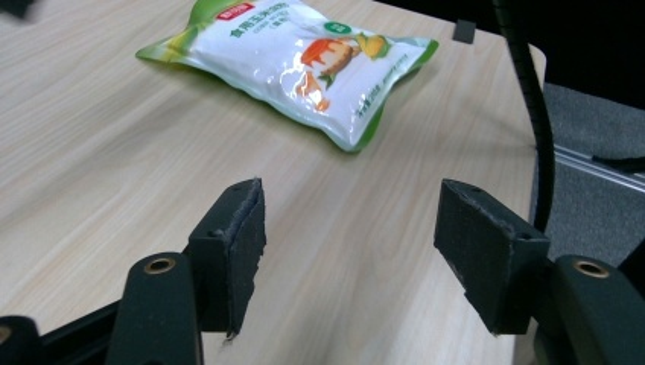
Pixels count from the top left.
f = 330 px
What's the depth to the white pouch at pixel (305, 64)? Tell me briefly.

Close to 244mm.

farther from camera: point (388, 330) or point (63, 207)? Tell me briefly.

I'd go with point (63, 207).

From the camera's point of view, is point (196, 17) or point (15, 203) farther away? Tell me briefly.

It's point (196, 17).

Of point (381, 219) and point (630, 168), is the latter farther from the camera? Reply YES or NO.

YES

